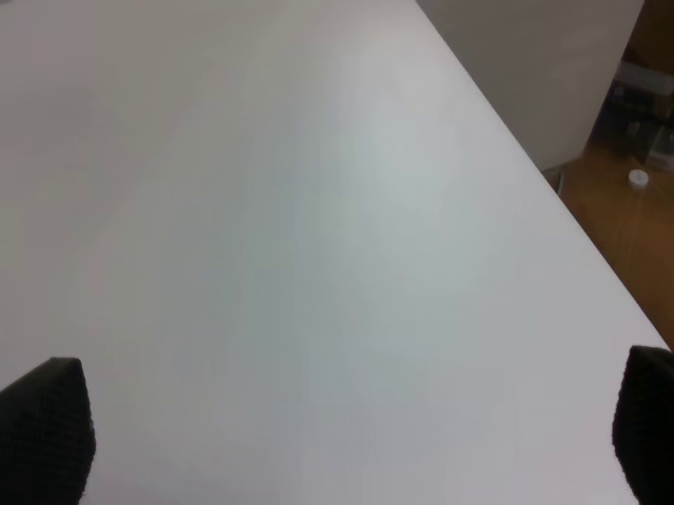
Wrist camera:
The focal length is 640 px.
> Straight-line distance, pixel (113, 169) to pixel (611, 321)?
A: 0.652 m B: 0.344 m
B
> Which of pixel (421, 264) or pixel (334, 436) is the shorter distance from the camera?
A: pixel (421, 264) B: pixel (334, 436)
B
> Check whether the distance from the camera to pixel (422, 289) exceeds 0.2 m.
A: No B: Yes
B
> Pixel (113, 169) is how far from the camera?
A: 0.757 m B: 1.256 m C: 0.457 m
C
